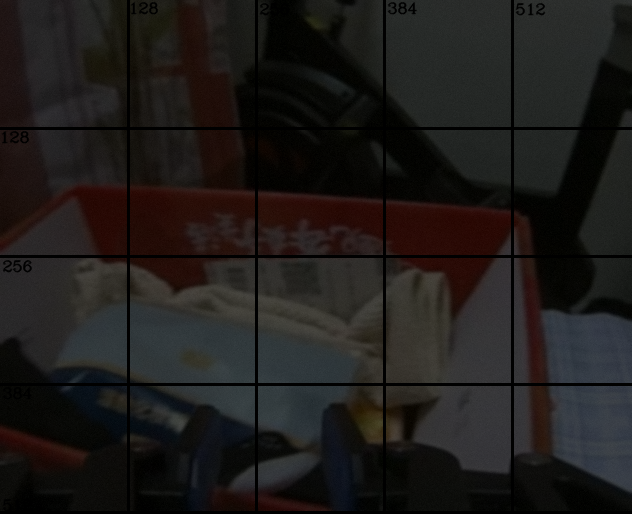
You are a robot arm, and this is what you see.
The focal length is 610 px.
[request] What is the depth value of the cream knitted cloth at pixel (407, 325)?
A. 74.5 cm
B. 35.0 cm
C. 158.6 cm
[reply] B.
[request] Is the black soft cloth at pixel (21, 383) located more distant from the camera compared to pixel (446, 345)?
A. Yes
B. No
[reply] B.
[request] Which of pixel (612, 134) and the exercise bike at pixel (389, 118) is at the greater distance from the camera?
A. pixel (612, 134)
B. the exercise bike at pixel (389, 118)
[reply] B.
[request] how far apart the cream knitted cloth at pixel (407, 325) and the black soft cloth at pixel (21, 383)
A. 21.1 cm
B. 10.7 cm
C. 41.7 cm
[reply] A.
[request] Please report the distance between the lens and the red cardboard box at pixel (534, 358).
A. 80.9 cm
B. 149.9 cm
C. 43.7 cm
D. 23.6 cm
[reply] D.
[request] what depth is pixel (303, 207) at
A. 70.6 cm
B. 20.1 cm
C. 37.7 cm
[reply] C.
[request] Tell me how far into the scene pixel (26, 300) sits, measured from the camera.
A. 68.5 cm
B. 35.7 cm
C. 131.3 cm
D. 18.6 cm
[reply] B.
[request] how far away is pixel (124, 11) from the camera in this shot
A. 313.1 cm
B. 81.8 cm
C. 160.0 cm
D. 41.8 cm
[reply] B.
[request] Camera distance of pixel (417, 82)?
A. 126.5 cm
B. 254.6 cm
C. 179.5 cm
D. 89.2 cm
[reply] A.
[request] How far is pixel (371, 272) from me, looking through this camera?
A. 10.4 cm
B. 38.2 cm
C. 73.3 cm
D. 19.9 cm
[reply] B.
